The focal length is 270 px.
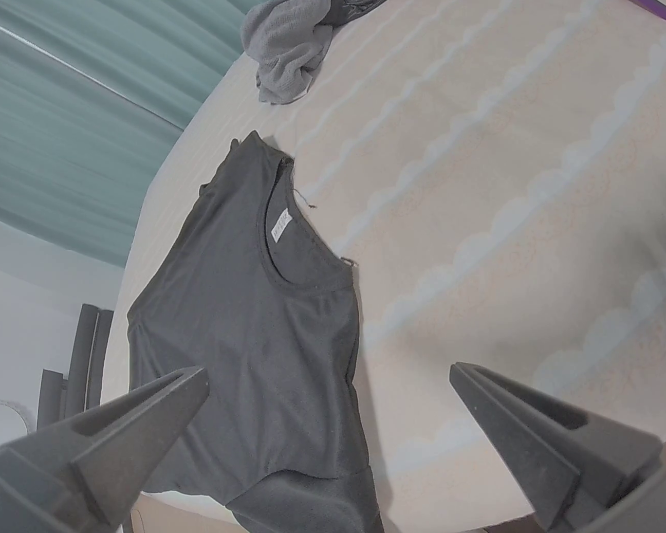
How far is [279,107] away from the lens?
1.252 ft

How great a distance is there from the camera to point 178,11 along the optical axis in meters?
0.874

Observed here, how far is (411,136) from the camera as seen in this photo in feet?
0.636

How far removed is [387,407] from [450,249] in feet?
0.334

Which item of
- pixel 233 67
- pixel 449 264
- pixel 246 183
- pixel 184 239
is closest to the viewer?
pixel 449 264

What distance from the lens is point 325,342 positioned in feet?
0.602

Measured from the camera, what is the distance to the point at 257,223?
0.965 ft

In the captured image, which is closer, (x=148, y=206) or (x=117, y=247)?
(x=148, y=206)

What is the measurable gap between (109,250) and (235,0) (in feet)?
7.786

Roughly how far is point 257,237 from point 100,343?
95.14 inches

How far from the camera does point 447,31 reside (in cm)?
19.5

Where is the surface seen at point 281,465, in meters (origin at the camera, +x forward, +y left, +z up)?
(0.169, 0.036, -0.145)

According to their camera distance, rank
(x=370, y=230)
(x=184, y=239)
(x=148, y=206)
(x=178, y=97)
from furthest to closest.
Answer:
1. (x=178, y=97)
2. (x=148, y=206)
3. (x=184, y=239)
4. (x=370, y=230)

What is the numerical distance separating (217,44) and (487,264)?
170.9 cm

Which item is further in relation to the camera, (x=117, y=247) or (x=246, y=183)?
(x=117, y=247)

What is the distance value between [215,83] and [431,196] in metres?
1.695

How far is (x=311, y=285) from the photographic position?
0.214 m

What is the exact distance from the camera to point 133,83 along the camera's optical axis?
42.94 inches

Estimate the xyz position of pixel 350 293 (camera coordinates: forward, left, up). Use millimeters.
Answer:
(189, -13, -19)

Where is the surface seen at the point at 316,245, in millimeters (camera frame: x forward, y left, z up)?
(226, 14, 17)

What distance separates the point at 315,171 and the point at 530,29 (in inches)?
9.54

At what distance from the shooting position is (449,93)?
0.179 metres
